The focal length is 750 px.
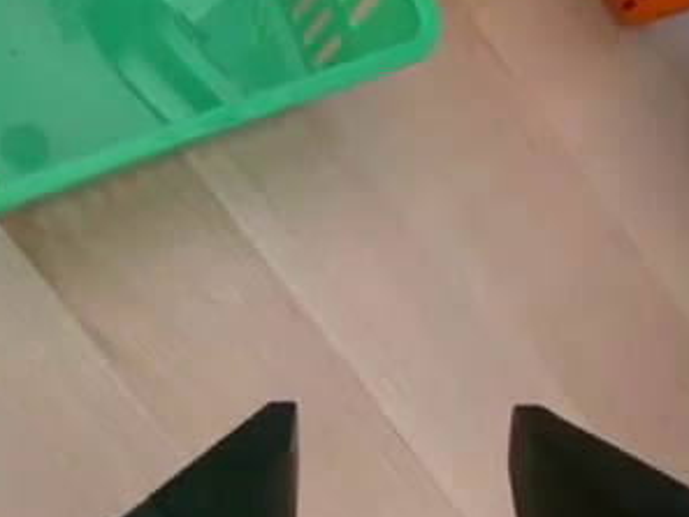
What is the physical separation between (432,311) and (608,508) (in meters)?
0.129

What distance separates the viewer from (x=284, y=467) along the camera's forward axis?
8.3 cm

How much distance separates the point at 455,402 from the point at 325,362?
1.47 inches

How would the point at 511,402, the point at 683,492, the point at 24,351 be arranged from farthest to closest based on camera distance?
the point at 511,402 > the point at 24,351 > the point at 683,492

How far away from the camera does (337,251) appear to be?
0.197 meters

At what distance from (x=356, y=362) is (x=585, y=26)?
0.392 feet

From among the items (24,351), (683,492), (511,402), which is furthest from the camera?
(511,402)

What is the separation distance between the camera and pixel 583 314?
8.38 inches

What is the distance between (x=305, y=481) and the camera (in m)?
0.187

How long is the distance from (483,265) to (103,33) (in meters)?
0.115

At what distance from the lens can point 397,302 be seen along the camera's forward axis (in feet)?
0.654

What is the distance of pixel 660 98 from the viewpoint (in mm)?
227

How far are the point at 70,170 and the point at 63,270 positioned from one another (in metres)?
0.055

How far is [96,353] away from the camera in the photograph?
0.587 feet

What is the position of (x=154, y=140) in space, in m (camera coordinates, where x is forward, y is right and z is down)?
(0.137, -0.034, -0.021)

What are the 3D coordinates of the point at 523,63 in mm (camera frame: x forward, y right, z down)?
(217, 50, -55)

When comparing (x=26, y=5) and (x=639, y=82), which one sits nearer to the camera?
(x=26, y=5)

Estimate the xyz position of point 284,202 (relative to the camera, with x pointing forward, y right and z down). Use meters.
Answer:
(0.195, -0.016, -0.014)

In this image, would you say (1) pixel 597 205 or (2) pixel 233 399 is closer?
(2) pixel 233 399

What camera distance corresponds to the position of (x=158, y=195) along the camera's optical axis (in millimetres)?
187

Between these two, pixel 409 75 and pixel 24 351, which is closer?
pixel 24 351

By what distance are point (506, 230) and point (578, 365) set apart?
4.3 centimetres

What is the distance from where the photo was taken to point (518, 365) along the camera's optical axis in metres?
0.206
